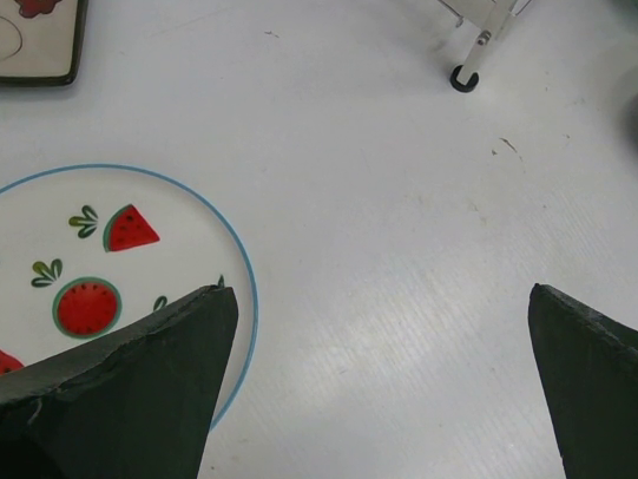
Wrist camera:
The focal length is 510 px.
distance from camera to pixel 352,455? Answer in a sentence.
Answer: In camera coordinates, pixel 352,455 has a depth of 33.8 centimetres.
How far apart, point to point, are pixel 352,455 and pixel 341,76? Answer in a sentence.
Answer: In the real scene, pixel 352,455 and pixel 341,76 are separated by 28.8 centimetres, point to point.
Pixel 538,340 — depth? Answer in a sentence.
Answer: The estimated depth of pixel 538,340 from the camera is 13.3 centimetres.
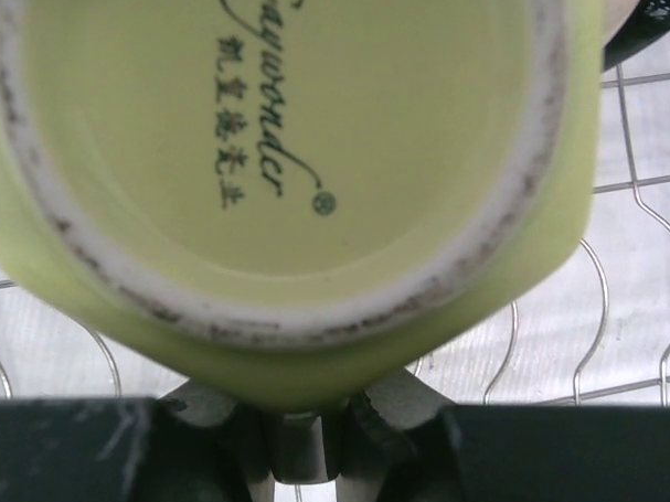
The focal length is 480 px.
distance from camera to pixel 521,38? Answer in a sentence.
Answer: In camera coordinates, pixel 521,38 has a depth of 7.1 centimetres.
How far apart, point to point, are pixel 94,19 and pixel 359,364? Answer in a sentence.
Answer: In the real scene, pixel 94,19 and pixel 359,364 are separated by 6.5 centimetres, point to point.
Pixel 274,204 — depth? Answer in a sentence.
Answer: The estimated depth of pixel 274,204 from the camera is 7.1 centimetres.
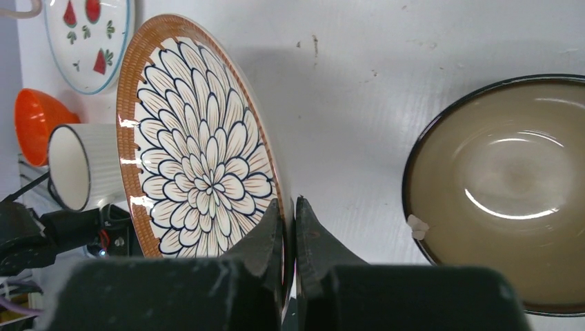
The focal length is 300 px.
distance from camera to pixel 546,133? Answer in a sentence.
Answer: In camera coordinates, pixel 546,133 has a depth of 15.9 centimetres.
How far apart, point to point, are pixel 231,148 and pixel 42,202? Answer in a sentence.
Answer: In the real scene, pixel 231,148 and pixel 42,202 are separated by 60.0 centimetres, point to point.
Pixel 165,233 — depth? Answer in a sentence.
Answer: The estimated depth of pixel 165,233 from the camera is 24.2 centimetres.
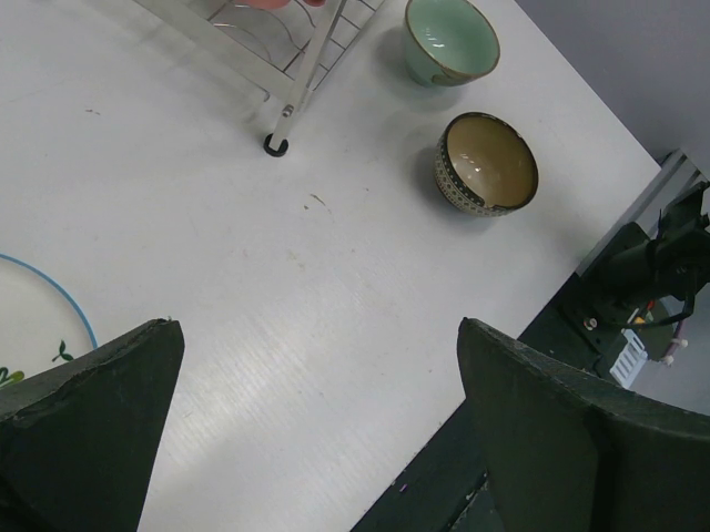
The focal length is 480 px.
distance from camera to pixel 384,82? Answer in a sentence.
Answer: In camera coordinates, pixel 384,82 has a depth of 55.8 centimetres.
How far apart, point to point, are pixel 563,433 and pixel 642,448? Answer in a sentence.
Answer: In the real scene, pixel 563,433 and pixel 642,448 are separated by 2.2 centimetres, point to point.
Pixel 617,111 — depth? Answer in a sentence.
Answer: The estimated depth of pixel 617,111 from the camera is 77.9 centimetres.
